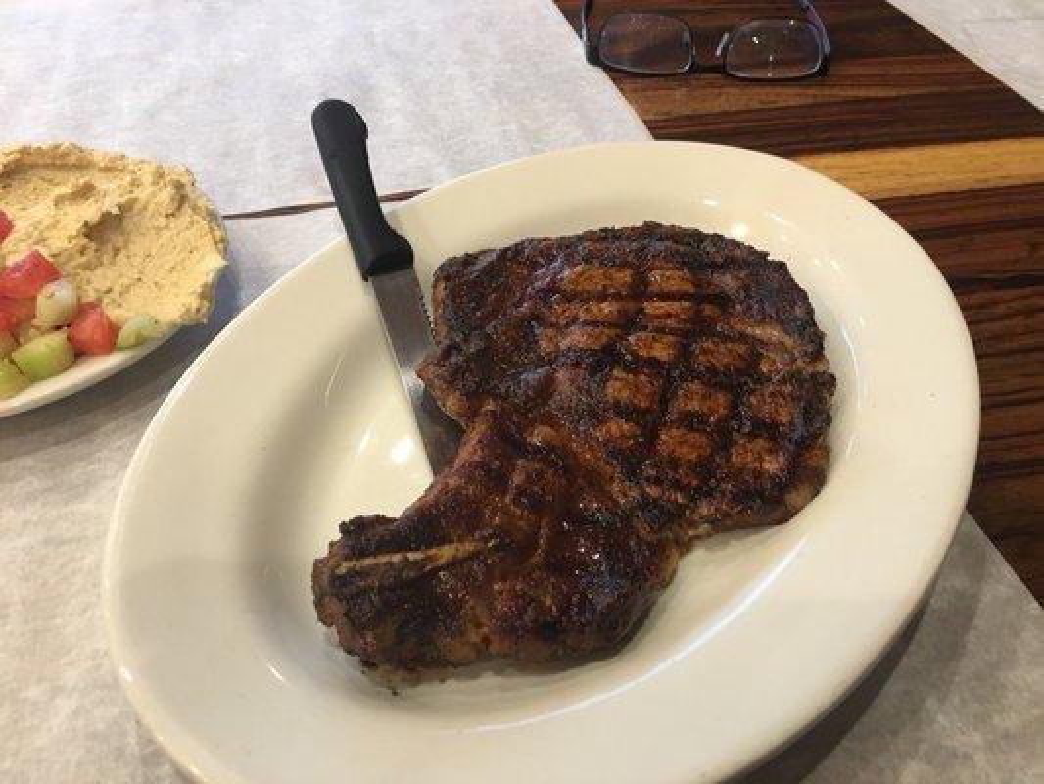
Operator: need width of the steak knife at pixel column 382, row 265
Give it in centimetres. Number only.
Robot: 2.1
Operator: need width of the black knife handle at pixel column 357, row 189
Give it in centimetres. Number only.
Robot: 1.9
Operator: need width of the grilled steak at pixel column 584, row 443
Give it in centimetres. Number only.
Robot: 13.4
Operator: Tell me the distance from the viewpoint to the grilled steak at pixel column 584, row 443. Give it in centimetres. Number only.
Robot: 52.6
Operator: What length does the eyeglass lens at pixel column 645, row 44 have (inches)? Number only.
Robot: 2.1
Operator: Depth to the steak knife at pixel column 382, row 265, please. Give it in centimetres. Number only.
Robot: 61.3
